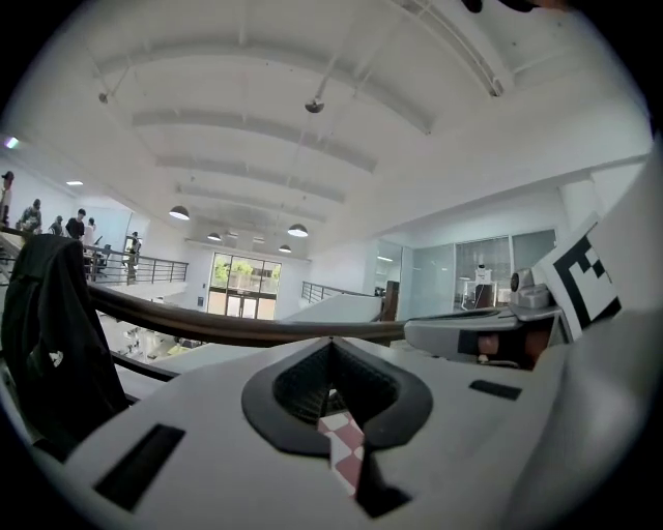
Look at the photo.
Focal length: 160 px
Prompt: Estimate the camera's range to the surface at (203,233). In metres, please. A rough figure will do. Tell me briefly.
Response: It's 5.4 meters away.

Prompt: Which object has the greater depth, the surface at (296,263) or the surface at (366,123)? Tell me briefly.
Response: The surface at (296,263) is farther.

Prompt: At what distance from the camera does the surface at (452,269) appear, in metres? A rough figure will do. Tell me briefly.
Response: Depth: 3.1 meters.

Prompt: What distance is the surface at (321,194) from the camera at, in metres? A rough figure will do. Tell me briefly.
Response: Approximately 4.0 meters.

